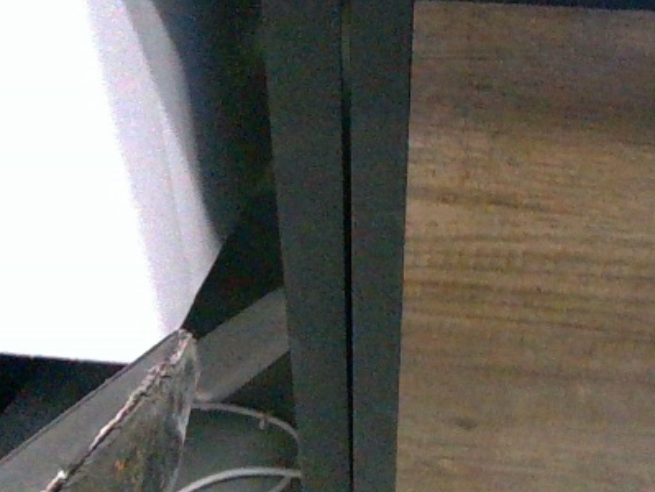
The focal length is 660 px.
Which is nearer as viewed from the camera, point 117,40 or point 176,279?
point 117,40

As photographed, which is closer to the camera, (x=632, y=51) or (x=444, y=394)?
(x=632, y=51)

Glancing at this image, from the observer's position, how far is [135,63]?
319 mm

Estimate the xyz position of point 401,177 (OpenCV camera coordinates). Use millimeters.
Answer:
(38, -35, 330)

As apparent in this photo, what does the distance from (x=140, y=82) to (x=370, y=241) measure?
0.462ft

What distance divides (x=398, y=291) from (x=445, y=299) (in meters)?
0.028

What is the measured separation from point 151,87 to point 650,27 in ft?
0.781

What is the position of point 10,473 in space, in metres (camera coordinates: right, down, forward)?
(-0.033, 0.024, 0.073)

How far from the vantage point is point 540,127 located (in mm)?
301

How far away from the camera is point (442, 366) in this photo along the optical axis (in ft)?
1.320

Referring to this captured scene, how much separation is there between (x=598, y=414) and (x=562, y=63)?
0.235 m

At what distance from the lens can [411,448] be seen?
0.454 m

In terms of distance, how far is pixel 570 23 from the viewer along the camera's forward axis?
27.2 cm

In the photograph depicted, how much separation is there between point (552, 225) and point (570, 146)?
4.6cm

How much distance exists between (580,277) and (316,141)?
6.32 inches

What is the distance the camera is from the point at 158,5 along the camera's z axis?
12.90 inches

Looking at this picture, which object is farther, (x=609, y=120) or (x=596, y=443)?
(x=596, y=443)

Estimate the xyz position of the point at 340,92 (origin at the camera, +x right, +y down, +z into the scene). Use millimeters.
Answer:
(7, -72, 306)

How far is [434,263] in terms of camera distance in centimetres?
35.8

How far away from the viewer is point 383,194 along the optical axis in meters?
0.336

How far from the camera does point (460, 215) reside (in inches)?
13.26
